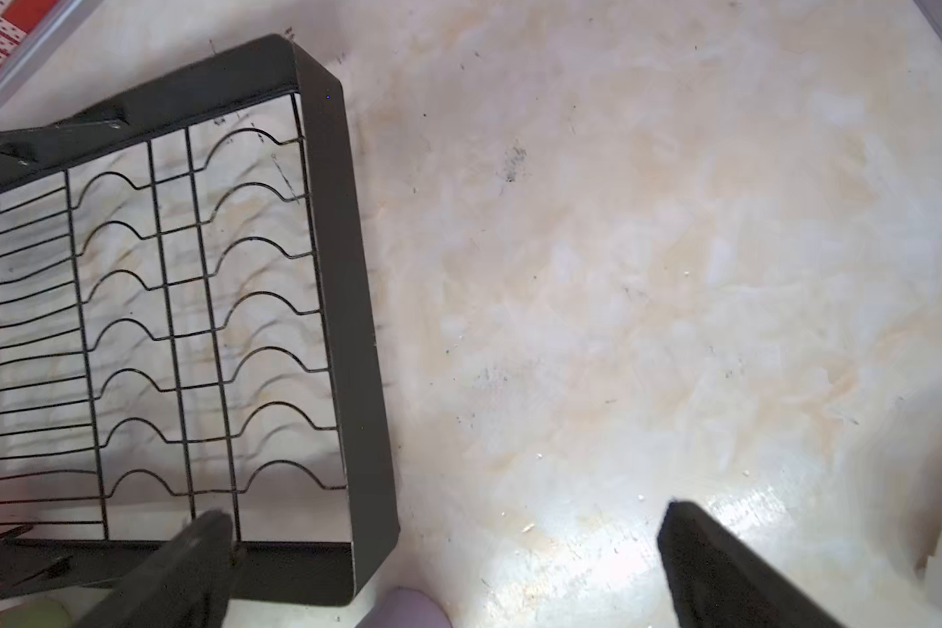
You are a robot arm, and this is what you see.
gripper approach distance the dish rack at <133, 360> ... 22.2 cm.
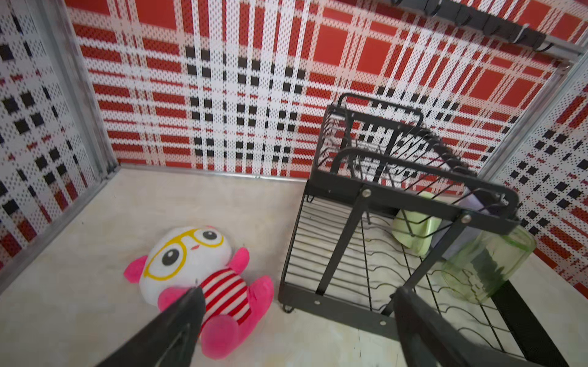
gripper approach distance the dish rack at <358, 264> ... 23.9 cm.
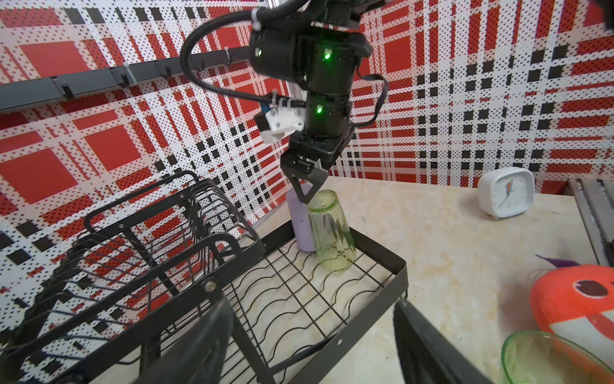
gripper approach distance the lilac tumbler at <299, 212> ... 33.4 cm.
